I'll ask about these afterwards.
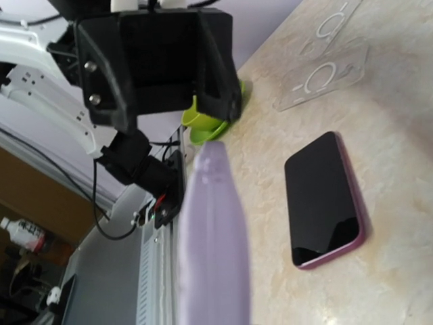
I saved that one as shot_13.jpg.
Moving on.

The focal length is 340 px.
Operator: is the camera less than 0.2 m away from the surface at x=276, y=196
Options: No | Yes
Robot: No
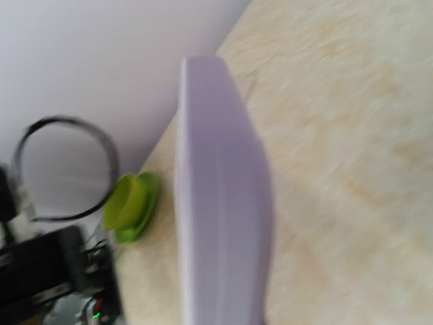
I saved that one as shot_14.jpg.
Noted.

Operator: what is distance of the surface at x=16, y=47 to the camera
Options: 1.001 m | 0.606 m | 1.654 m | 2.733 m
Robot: 0.606 m
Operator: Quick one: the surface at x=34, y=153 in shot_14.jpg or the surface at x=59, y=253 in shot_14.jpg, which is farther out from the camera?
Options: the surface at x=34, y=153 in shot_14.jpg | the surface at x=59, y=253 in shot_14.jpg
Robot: the surface at x=34, y=153 in shot_14.jpg
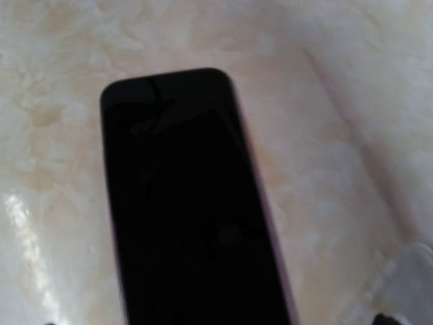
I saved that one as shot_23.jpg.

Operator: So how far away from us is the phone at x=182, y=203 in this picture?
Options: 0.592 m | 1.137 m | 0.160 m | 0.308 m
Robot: 0.160 m
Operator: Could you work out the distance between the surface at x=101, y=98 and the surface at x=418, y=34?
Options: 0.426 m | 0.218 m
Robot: 0.218 m
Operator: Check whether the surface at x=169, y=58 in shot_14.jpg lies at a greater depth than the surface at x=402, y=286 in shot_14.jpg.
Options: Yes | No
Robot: Yes
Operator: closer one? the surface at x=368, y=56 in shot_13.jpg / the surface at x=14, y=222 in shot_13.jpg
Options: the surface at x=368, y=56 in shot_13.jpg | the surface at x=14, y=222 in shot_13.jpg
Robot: the surface at x=368, y=56 in shot_13.jpg
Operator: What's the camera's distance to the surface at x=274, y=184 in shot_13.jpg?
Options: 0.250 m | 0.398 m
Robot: 0.398 m
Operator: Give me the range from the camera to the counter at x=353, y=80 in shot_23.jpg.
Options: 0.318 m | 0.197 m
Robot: 0.197 m
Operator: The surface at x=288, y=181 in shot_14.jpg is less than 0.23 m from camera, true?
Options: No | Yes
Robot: No
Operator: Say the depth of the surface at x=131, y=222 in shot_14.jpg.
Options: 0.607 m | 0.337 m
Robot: 0.607 m
